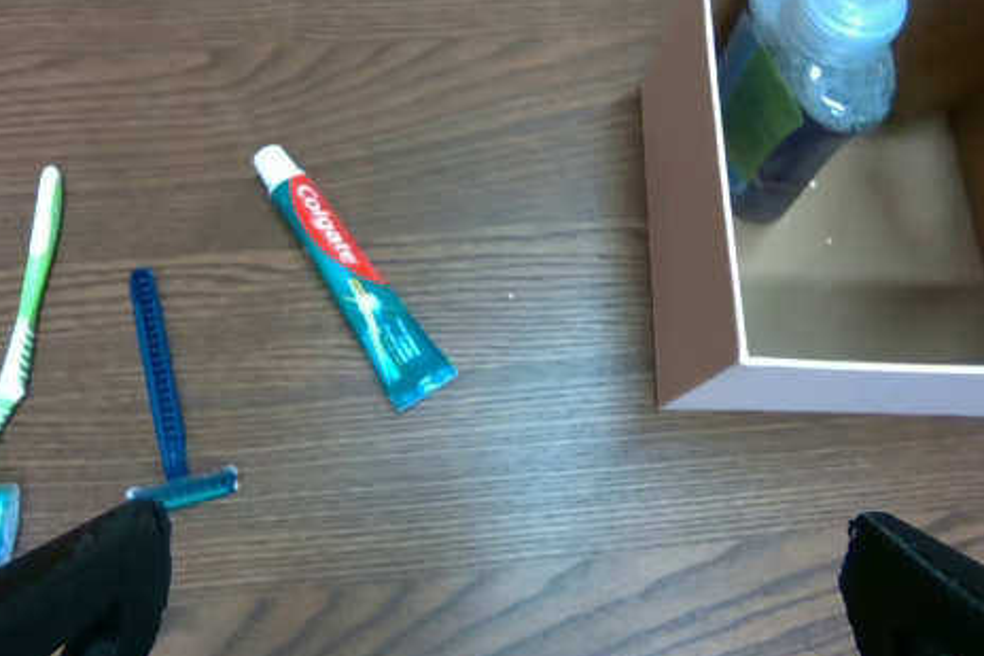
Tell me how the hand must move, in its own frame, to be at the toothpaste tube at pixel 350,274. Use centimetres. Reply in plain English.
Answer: The hand-frame displacement from the fingertips to the toothpaste tube at pixel 350,274 is 7.5 cm to the left, 6.3 cm down and 22.2 cm forward.
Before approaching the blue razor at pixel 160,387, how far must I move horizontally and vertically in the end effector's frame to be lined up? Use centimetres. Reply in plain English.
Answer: To line the gripper up with the blue razor at pixel 160,387 in its own frame, it should move 15.9 cm to the left and 10.4 cm down.
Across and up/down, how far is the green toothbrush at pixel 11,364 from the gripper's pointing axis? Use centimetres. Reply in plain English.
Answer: In gripper coordinates, pointing the fingers straight at the green toothbrush at pixel 11,364 calls for a shift of 22.7 cm to the left and 9.4 cm down.
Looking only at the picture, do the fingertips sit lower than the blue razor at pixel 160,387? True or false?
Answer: True.
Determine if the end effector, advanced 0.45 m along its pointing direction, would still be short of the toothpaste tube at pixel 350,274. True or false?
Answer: false
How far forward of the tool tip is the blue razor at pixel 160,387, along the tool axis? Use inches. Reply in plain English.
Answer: The approach depth from the fingertips to the blue razor at pixel 160,387 is about 7.4 in.
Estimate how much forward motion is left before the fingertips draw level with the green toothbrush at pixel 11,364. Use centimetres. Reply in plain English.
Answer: The axial distance from the jaws to the green toothbrush at pixel 11,364 is 19.3 cm.
